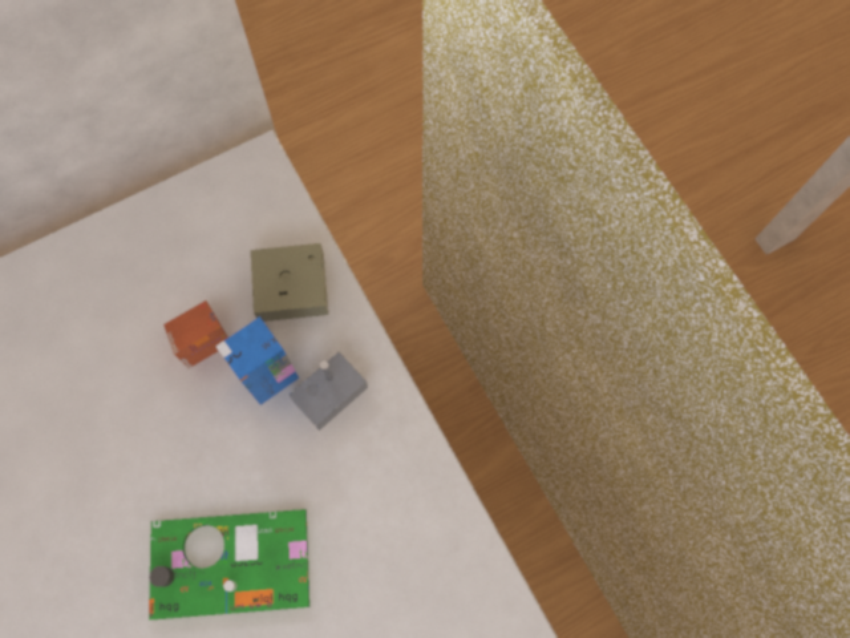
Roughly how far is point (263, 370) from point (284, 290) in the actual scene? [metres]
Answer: 0.136
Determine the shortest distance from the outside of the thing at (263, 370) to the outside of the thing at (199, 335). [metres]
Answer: 0.038
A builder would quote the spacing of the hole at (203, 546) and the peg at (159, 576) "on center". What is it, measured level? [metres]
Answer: 0.051
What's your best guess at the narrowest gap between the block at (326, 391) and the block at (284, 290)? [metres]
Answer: 0.057
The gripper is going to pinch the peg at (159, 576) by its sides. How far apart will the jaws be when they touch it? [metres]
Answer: 0.021
